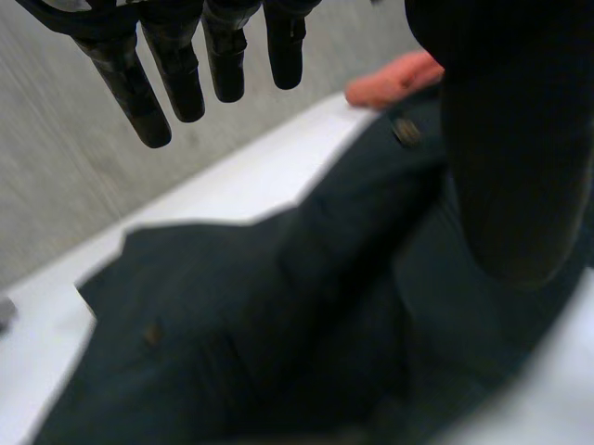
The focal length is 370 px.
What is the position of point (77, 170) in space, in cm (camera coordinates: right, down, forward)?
(-39.7, -10.0, 65.1)

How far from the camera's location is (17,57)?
0.578 metres

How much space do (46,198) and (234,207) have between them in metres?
0.361

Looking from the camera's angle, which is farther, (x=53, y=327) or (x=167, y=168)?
(x=167, y=168)

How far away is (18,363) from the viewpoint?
0.371 m

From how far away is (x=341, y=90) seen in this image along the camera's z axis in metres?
1.041

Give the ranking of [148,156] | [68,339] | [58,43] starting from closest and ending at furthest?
[68,339] < [58,43] < [148,156]

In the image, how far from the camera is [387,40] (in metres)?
1.137

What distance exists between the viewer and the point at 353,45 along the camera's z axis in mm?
1046

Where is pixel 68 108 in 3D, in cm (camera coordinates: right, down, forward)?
(-40.1, -20.6, 63.0)

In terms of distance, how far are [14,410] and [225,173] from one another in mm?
488

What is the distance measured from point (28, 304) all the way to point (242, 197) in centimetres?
33.4

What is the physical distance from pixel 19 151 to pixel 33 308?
27.9 centimetres

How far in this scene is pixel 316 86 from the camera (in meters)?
0.981

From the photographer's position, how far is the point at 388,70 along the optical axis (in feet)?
2.100

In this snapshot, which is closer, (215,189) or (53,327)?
(53,327)

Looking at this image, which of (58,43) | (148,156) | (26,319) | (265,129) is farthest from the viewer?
(265,129)

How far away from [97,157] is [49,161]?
3.02 inches

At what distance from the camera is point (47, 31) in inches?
23.57

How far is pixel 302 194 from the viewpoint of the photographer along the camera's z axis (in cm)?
47.1

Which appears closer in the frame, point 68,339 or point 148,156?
point 68,339

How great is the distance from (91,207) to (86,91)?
0.683 ft

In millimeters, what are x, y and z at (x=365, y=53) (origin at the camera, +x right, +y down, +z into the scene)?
(201, -516, 1083)
